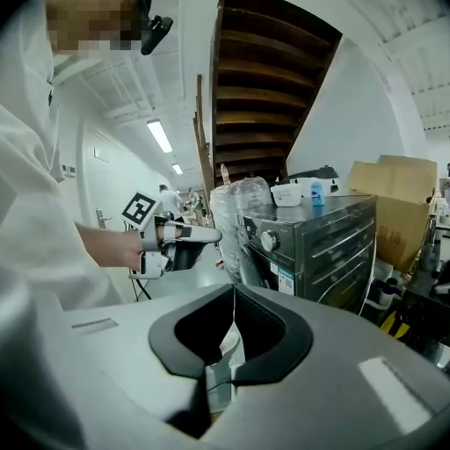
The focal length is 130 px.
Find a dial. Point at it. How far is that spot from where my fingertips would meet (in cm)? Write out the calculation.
Where the fingertips would meet: at (228, 283), depth ≈ 10.7 cm
Dial: at (269, 240), depth ≈ 39.4 cm
Ahead = object depth - fingertip depth = 39.4 - 10.7 = 28.7 cm
Right of the fingertips ≈ 10.5 cm
Down from the fingertips ≈ 0.4 cm
Straight-line distance = sqrt(ahead^2 + right^2 + down^2) = sqrt(28.7^2 + 10.5^2 + 0.4^2) = 30.6 cm
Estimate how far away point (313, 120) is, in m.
1.37
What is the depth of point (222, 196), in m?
1.22
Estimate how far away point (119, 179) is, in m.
1.58
